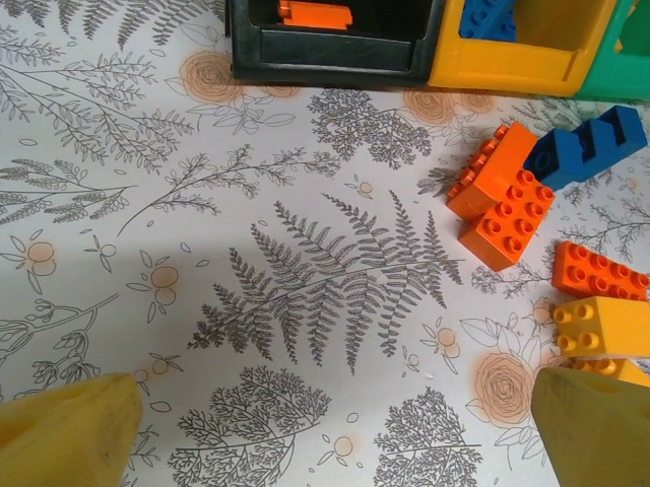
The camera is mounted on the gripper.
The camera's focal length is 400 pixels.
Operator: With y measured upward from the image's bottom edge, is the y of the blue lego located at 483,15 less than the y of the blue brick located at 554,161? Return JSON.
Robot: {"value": "no"}
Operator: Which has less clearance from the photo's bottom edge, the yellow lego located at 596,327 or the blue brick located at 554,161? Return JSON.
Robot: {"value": "the yellow lego"}
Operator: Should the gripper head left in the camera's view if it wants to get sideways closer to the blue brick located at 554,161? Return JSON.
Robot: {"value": "no"}
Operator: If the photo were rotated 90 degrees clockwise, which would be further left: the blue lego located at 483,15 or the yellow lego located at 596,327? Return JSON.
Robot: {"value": "the yellow lego"}
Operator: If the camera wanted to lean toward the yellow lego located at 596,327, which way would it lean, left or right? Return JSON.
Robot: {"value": "right"}
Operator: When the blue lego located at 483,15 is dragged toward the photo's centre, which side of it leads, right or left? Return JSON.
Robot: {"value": "left"}
